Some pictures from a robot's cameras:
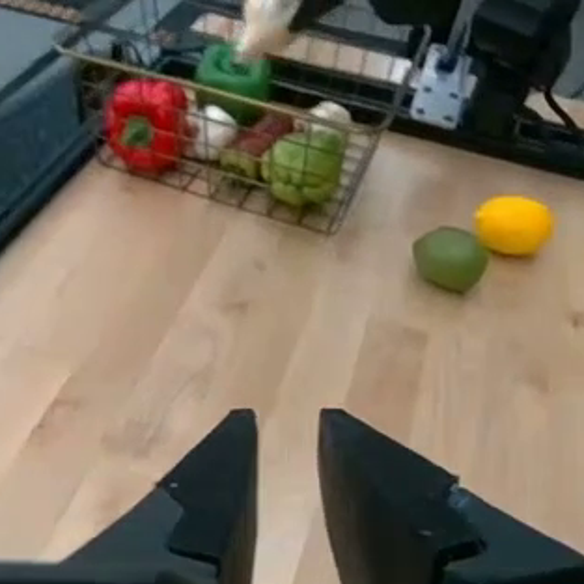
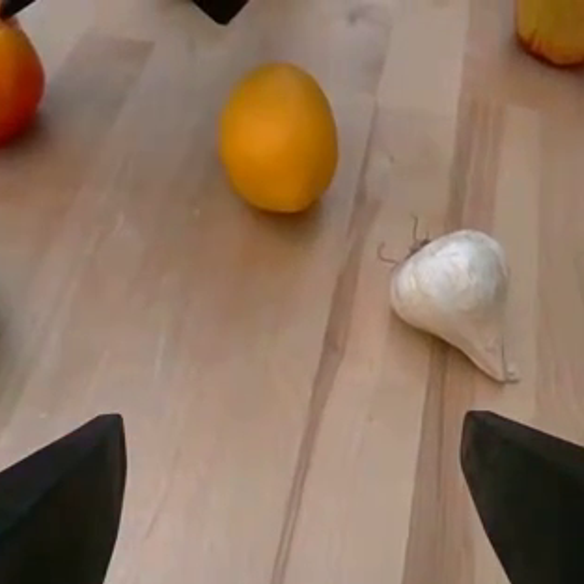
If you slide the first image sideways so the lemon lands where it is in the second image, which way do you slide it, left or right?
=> Left
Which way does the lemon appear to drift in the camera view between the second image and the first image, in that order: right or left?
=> Right
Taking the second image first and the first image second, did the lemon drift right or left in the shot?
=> Right
